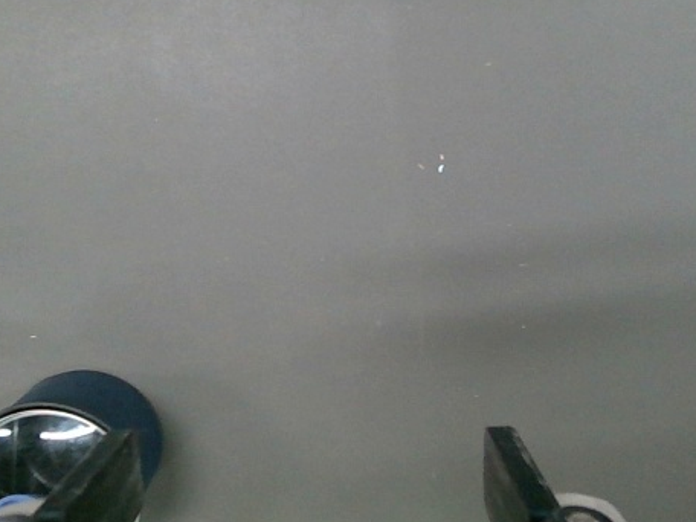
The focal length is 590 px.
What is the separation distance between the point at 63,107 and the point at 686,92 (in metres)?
0.58

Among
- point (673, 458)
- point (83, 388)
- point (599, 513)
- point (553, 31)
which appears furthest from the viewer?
point (673, 458)

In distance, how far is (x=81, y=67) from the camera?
542mm

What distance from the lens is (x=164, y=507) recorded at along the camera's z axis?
0.66 meters

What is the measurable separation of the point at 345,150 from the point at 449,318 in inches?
7.79

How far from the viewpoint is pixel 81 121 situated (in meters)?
0.55

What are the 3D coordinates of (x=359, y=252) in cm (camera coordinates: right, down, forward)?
(1.1, -0.9, 58.4)

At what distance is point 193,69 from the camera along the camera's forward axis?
1.776 feet

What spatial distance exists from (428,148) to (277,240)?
171 millimetres

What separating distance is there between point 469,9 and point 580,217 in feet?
0.73

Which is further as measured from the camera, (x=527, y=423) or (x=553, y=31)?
(x=527, y=423)

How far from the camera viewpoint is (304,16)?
1.735 ft

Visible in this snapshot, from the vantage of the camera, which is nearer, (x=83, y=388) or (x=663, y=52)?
(x=663, y=52)

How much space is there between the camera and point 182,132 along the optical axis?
556 mm

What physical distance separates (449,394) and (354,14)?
0.39 metres

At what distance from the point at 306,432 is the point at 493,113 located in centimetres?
37.8

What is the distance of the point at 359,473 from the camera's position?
64.6 cm

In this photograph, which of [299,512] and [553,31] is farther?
[299,512]

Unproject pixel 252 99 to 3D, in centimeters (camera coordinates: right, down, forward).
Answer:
(-8.9, -15.1, 54.9)

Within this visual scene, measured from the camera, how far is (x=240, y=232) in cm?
58.0

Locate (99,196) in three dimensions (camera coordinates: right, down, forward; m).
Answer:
(-0.241, -0.063, 0.572)

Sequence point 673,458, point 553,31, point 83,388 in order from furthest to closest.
1. point 673,458
2. point 83,388
3. point 553,31

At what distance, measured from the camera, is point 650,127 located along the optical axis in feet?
1.81
